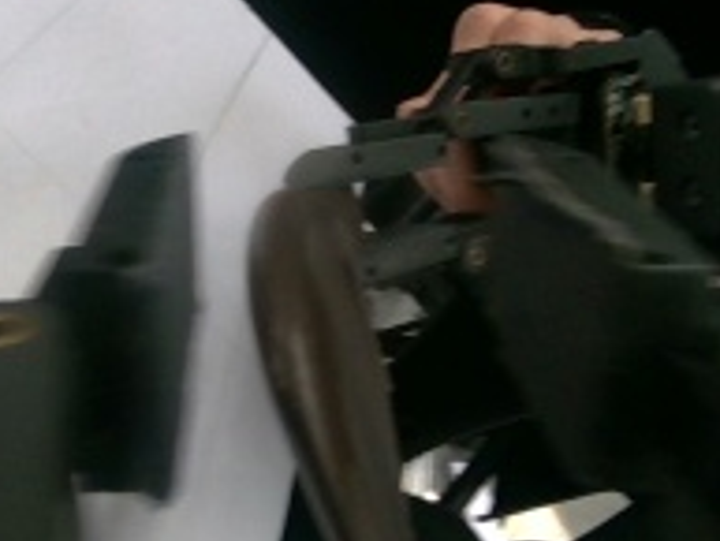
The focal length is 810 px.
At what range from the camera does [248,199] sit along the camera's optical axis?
41.9cm

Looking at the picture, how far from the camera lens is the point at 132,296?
83mm

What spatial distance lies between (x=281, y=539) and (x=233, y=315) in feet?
0.332

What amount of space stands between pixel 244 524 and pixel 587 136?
0.193m

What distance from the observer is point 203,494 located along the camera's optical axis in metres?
0.304

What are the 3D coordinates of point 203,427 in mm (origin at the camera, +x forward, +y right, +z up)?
(320, -63, -63)

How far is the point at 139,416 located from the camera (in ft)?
0.283

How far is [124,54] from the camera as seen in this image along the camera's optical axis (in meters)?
0.389

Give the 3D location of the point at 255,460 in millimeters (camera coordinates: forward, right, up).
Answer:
(337, -44, -80)

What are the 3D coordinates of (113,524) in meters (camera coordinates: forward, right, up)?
(0.266, -0.083, -0.086)

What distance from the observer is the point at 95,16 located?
1.256 ft

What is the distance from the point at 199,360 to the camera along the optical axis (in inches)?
13.23

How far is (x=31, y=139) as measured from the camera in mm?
314

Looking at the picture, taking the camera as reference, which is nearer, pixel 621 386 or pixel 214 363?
pixel 621 386

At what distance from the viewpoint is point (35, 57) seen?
0.336 meters

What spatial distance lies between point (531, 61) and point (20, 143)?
196mm

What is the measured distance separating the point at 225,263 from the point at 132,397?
298 mm

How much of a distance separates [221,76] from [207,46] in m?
0.019
